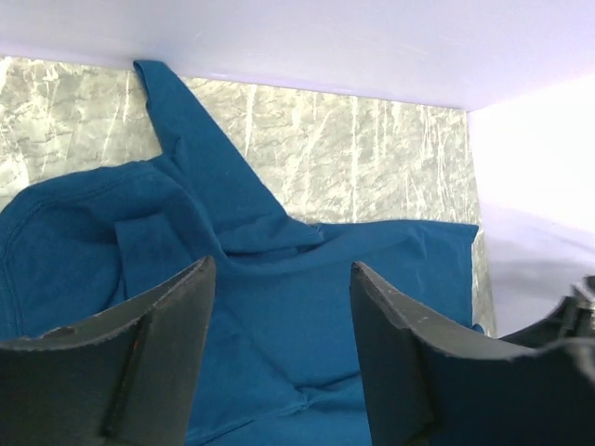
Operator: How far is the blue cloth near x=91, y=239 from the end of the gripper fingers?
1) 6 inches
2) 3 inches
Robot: 1)
